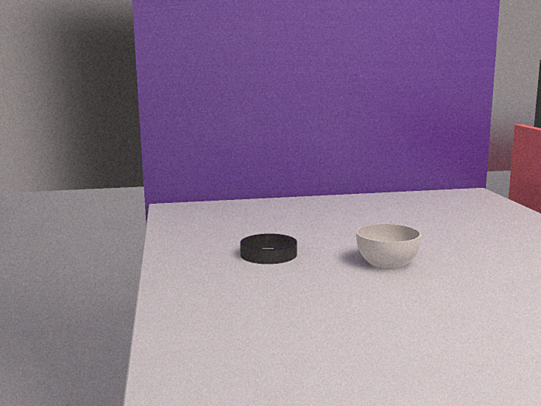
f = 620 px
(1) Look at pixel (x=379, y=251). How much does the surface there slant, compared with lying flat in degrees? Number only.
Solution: 80
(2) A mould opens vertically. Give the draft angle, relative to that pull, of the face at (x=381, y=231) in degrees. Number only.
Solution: 7
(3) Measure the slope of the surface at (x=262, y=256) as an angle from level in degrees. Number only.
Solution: 90
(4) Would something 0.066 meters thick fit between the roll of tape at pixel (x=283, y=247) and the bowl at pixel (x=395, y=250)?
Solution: yes
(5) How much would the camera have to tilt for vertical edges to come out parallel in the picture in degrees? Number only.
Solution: 14
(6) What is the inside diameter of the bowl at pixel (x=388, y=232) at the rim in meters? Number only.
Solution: 0.102
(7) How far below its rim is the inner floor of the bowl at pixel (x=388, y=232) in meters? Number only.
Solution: 0.049
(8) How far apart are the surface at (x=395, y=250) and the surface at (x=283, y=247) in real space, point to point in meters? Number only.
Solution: 0.192
